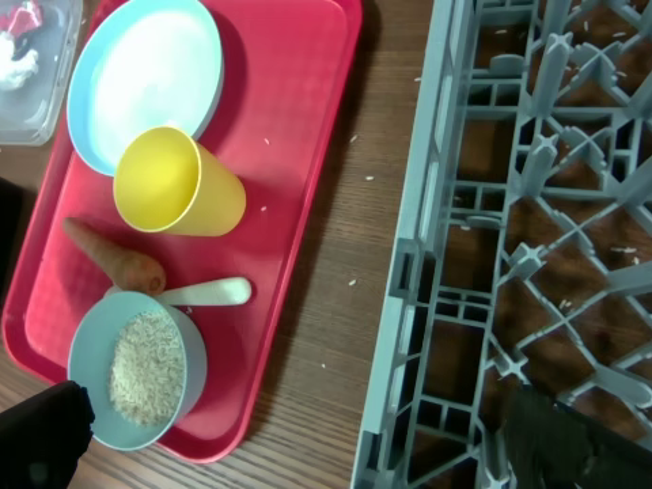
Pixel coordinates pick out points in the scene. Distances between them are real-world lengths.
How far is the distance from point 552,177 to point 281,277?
0.643 ft

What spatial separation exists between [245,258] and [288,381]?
0.103 metres

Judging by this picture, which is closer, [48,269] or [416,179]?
[416,179]

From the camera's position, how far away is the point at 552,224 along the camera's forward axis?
28.7cm

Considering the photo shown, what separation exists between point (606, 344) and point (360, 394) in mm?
156

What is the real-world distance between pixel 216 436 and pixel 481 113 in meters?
0.311

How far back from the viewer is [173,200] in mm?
327

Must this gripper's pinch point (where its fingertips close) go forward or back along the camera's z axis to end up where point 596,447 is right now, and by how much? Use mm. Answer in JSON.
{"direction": "back", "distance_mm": 24}

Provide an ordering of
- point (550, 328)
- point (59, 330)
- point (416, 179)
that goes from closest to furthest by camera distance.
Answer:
point (416, 179) → point (550, 328) → point (59, 330)

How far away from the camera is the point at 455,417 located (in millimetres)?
282

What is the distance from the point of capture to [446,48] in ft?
0.760

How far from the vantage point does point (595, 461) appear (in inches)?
2.77

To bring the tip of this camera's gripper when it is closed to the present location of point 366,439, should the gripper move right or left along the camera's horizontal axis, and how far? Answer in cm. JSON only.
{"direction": "right", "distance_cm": 2.6}

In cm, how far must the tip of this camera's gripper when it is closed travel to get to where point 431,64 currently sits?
19.5

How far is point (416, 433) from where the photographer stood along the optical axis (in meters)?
0.291

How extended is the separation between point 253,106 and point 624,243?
11.32 inches

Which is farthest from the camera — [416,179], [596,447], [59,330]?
[59,330]

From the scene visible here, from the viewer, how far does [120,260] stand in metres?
0.359

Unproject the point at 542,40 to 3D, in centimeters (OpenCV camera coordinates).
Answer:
(13.9, -13.2, 29.3)

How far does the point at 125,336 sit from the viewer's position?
36.6 cm

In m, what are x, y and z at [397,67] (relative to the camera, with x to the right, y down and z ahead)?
(0.054, -0.136, 0.342)

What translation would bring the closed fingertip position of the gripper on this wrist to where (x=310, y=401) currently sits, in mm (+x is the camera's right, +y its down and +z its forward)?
(-5, 82, 231)

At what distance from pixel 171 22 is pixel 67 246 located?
245mm

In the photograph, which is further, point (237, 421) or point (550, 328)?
point (237, 421)

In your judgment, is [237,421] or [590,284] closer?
[590,284]

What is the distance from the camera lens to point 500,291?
29.2cm

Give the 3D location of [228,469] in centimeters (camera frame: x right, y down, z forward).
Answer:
(-7.6, 17.6, 33.9)
